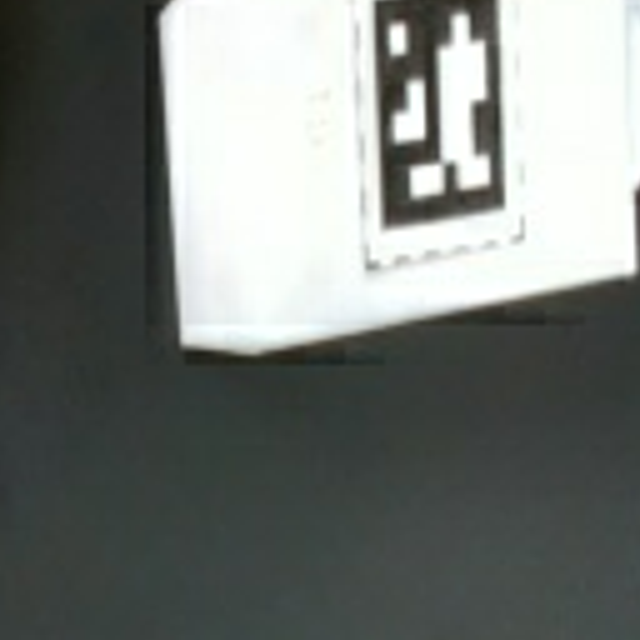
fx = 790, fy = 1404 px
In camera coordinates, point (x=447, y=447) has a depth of 164 millimetres.
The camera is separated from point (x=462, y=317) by 164 millimetres.
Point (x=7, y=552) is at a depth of 143 millimetres.
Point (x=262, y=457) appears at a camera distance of 154 millimetres.
